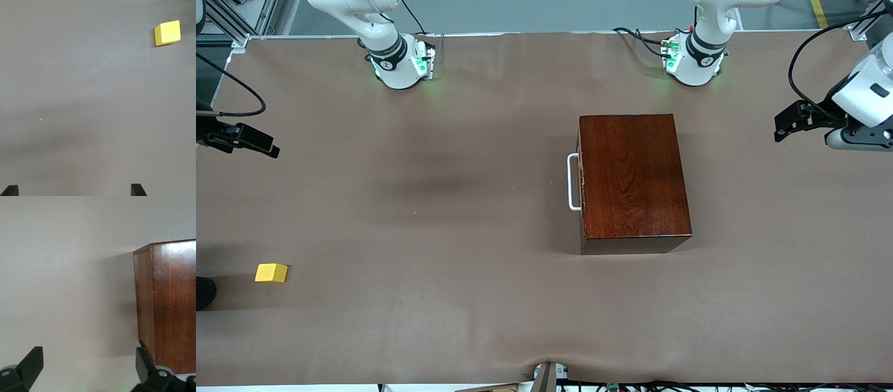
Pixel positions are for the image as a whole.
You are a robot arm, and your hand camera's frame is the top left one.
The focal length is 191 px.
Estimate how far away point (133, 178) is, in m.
0.628
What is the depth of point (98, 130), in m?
0.597
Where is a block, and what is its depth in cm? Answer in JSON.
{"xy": [167, 32], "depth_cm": 49.5}
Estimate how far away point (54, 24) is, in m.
0.535
